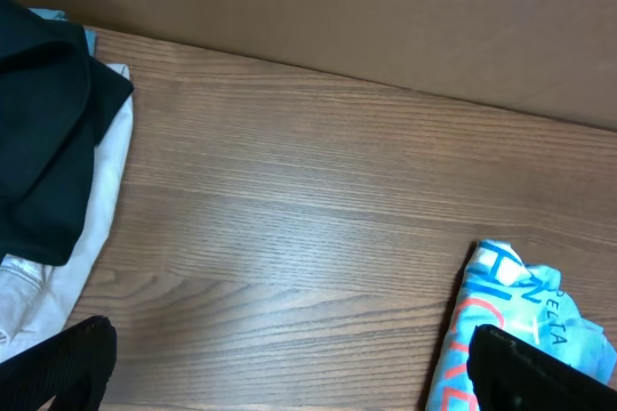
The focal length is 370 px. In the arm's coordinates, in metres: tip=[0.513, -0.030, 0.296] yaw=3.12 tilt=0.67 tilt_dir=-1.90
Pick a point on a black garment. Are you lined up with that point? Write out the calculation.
Black garment: at (9, 126)
Going straight down, the gripper lands at: (225, 287)
Offset right in the image ≈ -0.156 m
Offset up in the image ≈ 0.111 m
Image right, in the arm's axes = (cos(yaw), sin(yaw)) = (cos(3.12), sin(3.12)) = (-1.000, 0.022)
Image up, in the arm's axes = (-sin(yaw), cos(yaw)) = (-0.022, -1.000)
Move = offset right * image right + offset up * image up = -0.156 * (-1.000, 0.022) + 0.111 * (-0.022, -1.000) = (0.154, -0.114) m
Target = tip + move = (0.513, -0.030) + (0.154, -0.114) = (0.667, -0.144) m
Length of the move = sqrt(0.154^2 + (-0.114)^2) = 0.192 m
Lined up (within 0.02 m)? 0.192 >= 0.02, so no
